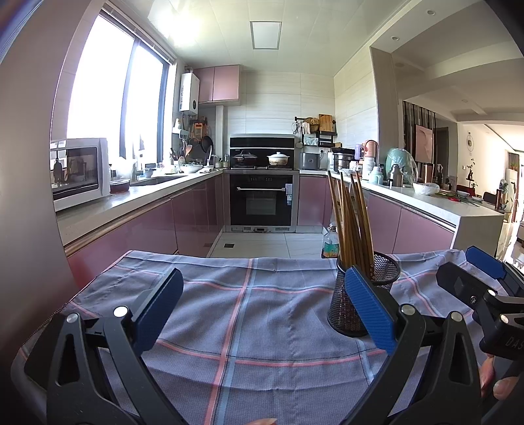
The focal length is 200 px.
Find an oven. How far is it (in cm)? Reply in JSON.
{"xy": [262, 198], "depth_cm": 242.8}
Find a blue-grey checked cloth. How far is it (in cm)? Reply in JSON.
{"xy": [246, 347], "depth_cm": 20.7}
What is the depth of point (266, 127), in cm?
271.0
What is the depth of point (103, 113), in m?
1.011
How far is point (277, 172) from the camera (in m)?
2.327
